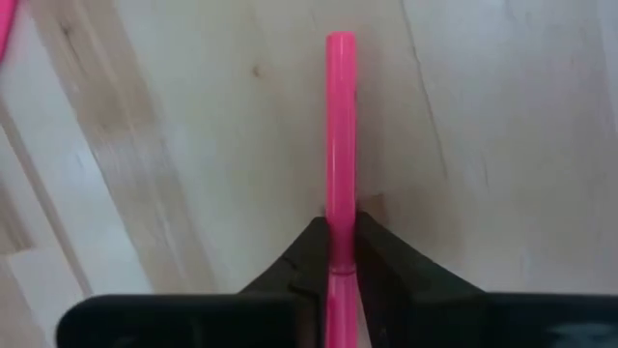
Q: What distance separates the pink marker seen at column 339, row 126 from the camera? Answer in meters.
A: around 0.089 m
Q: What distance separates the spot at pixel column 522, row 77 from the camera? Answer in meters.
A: around 0.079 m
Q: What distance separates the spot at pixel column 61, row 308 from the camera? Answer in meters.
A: around 0.150 m
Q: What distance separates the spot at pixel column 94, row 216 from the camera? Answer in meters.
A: around 0.127 m
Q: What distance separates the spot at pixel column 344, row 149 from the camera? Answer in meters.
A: around 0.090 m
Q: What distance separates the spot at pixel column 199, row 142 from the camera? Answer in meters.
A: around 0.106 m
